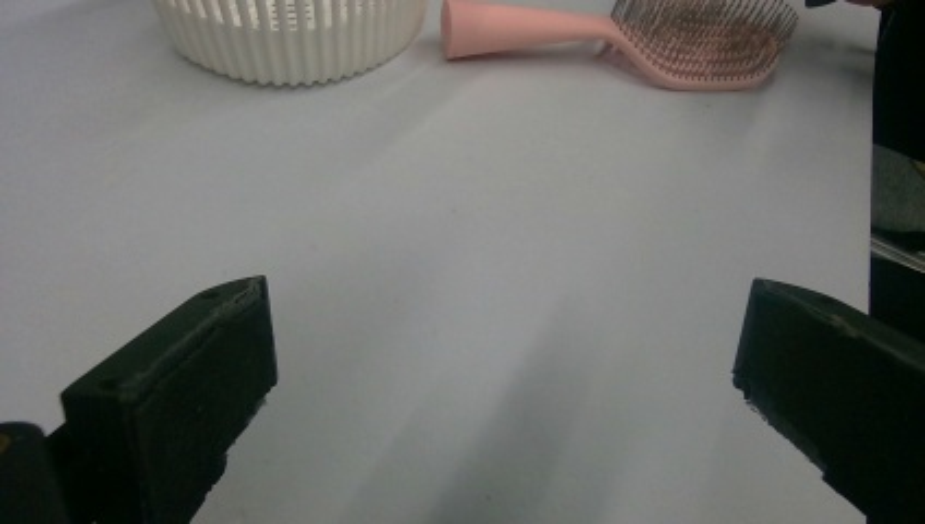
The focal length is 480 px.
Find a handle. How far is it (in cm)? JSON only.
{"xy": [483, 27], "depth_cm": 25.6}
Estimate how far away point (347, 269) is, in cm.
17.7
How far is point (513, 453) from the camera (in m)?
0.15
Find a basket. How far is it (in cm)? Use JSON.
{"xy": [284, 42], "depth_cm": 21.2}
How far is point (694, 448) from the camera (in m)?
0.15
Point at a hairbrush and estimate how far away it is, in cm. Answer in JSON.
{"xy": [701, 44], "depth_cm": 30.9}
